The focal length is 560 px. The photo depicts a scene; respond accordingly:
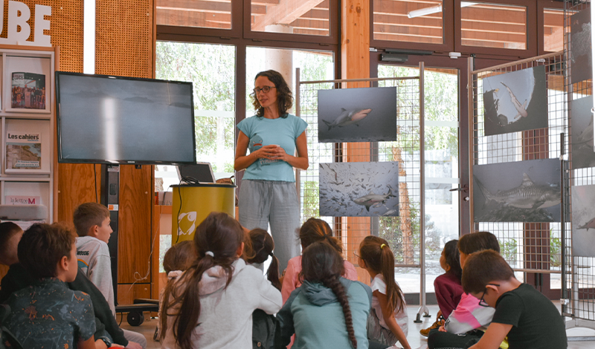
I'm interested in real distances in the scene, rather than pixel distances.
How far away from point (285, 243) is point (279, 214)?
0.17 meters

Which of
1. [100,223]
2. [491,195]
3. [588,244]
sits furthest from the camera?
[491,195]

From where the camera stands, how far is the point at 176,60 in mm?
4898

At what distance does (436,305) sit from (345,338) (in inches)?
133

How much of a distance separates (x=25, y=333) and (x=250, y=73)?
357 centimetres

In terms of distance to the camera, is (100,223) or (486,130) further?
(486,130)

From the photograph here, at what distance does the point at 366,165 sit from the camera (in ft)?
14.3

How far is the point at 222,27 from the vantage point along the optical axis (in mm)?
4984

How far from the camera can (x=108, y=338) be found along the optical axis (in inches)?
85.7

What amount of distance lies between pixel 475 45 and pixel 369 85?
1296mm

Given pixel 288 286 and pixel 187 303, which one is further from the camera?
pixel 288 286

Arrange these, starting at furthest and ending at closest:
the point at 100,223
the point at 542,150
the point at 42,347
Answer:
the point at 542,150, the point at 100,223, the point at 42,347

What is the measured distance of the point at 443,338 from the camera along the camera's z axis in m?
2.61

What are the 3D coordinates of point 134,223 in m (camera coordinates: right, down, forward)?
(-1.26, 0.38, 4.31)

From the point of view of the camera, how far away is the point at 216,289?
188 cm

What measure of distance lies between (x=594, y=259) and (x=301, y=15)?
3.52 meters

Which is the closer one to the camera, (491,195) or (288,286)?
(288,286)

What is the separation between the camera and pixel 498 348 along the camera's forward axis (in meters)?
2.15

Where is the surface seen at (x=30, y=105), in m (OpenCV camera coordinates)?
(-1.83, -0.47, 3.82)

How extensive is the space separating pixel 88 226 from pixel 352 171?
7.05 ft

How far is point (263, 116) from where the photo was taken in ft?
11.1

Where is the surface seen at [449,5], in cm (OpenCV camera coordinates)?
(151, -167, 551)

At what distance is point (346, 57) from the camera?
514 cm
